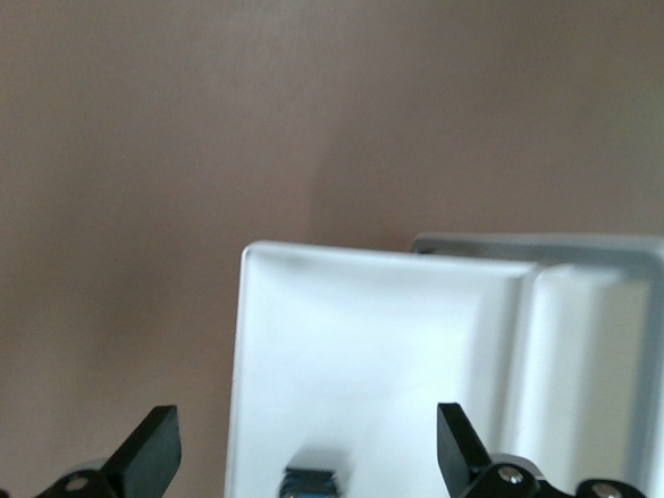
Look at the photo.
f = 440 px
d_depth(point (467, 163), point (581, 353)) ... 215 millimeters
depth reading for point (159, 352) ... 403 millimeters
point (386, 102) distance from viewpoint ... 418 millimeters
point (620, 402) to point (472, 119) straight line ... 300 millimeters
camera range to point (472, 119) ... 430 millimeters
